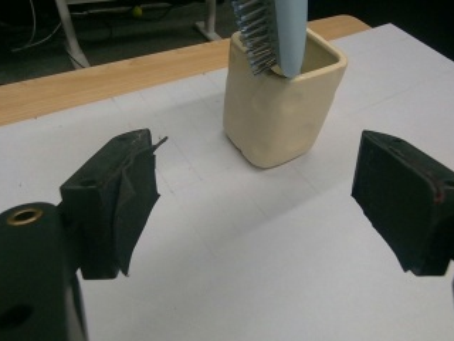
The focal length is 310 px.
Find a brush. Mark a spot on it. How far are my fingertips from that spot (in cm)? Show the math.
Where the fingertips would meet: at (253, 157), depth ≈ 10.8 cm
Brush: at (271, 19), depth ≈ 17.6 cm
Forward = object depth − fingertip depth = 17.6 − 10.8 = 6.8 cm
Right of the fingertips ≈ 1.3 cm
Down from the fingertips ≈ -8.2 cm
Straight-line distance = √(forward² + right² + down²) = √(6.8² + 1.3² + (-8.2)²) = 10.7 cm
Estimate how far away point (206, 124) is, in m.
0.341
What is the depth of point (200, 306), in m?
0.220
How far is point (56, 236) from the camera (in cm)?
6.4
